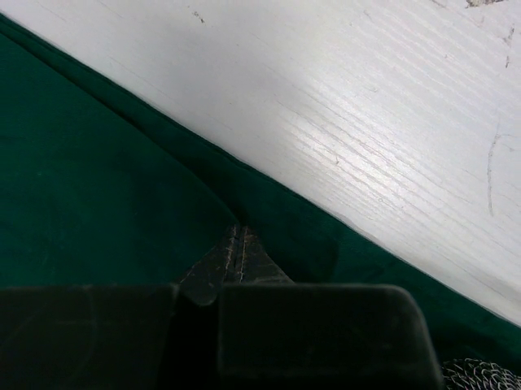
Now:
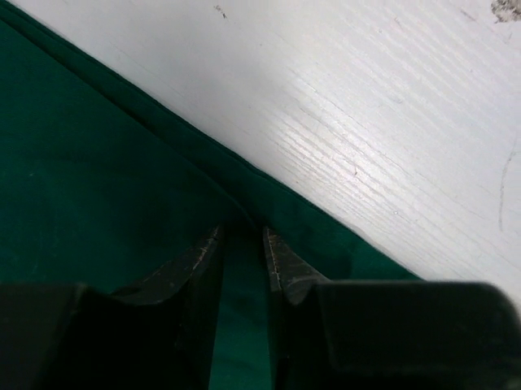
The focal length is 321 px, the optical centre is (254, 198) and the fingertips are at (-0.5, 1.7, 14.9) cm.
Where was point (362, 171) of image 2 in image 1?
[344, 160]
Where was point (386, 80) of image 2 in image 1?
[360, 70]
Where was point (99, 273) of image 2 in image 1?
[101, 263]
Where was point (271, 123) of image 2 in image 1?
[253, 118]
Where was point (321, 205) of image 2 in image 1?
[306, 194]
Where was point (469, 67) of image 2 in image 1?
[443, 53]
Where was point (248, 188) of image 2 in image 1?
[233, 180]
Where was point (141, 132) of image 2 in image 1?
[132, 132]
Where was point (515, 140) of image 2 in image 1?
[498, 123]
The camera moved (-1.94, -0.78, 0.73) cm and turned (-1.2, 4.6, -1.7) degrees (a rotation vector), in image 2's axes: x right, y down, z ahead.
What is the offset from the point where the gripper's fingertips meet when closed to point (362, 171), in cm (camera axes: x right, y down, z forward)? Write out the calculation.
In image 1: (344, 160)
Lens distortion: small
Without the rotation = (344, 160) rotated by (1.2, -4.6, 1.7) degrees = (318, 156)
Parallax in x = 318 − 362 = -44 px
Pixels from centre = 318 − 254 = 64 px
Depth = (focal length × move right − pixels from centre × move ahead) / parallax = (321 × (-1.94) − 64 × 0.73) / (-44) = (-622.74 − 46.72) / (-44) = -669.46 / (-44) = 15.2 cm
Right of the camera = (x − centre x) × depth / focal length = (362 − 254) × 15.2 / 321 = 5.1 cm
Down from the camera = (y − centre y) × depth / focal length = (171 − 198) × 15.2 / 321 = -1.3 cm
Offset = (right, down, depth) − fingertips = (5.1, -1.3, 15.2) − (-0.5, 1.7, 14.9) = (5.6, -3.0, 0.3) cm
Between the fingers? no
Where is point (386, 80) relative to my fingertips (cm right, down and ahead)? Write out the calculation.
In image 1: (360, 70)
Lens distortion: small
Without the rotation = (360, 70) rotated by (1.2, -4.6, 1.7) degrees = (337, 68)
Parallax in x = 337 − 386 = -49 px
Pixels from centre = 337 − 254 = 83 px
Depth = (focal length × move right − pixels from centre × move ahead) / parallax = (321 × (-1.94) − 83 × 0.73) / (-49) = (-622.74 − 60.59) / (-49) = -683.33 / (-49) = 13.9 cm
Right of the camera = (x − centre x) × depth / focal length = (386 − 254) × 13.9 / 321 = 5.7 cm
Down from the camera = (y − centre y) × depth / focal length = (80 − 198) × 13.9 / 321 = -5.1 cm
Offset = (right, down, depth) − fingertips = (5.7, -5.1, 13.9) − (-0.5, 1.7, 14.9) = (6.2, -6.8, -1.0) cm
Between the fingers? no
